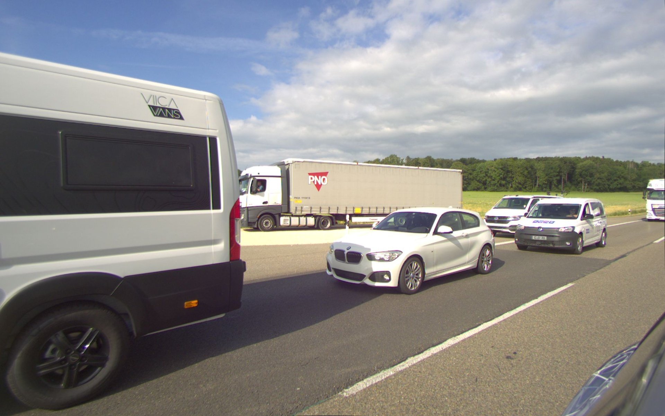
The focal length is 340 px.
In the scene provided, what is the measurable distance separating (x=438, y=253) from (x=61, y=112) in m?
5.61

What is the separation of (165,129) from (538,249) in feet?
39.6

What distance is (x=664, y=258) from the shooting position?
9.60 m

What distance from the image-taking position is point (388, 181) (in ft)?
75.0

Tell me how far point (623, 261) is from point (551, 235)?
1806 millimetres

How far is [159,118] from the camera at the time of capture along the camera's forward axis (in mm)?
2954

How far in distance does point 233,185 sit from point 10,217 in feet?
5.30

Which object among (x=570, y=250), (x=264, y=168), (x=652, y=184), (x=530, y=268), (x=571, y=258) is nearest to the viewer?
(x=530, y=268)

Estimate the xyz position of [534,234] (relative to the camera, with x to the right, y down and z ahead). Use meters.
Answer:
(6.62, 0.93, 11.00)

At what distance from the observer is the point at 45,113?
2.45 meters

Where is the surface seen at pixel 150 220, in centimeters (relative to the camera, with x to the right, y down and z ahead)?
(-147, 13, 284)

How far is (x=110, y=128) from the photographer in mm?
2674

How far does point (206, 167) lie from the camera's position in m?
3.15

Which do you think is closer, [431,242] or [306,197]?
[431,242]

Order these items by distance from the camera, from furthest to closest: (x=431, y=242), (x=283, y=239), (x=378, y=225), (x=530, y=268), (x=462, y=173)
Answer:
(x=462, y=173) → (x=283, y=239) → (x=530, y=268) → (x=378, y=225) → (x=431, y=242)

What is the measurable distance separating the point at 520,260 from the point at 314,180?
1317 centimetres

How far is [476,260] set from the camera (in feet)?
23.5

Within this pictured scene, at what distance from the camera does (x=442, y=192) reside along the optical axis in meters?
24.9

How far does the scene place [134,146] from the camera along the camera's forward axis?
2.83 m

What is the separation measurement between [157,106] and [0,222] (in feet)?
4.37

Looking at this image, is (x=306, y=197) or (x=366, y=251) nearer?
(x=366, y=251)

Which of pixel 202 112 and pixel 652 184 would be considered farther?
pixel 652 184

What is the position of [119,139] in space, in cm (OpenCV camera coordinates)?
(-165, -49, 271)
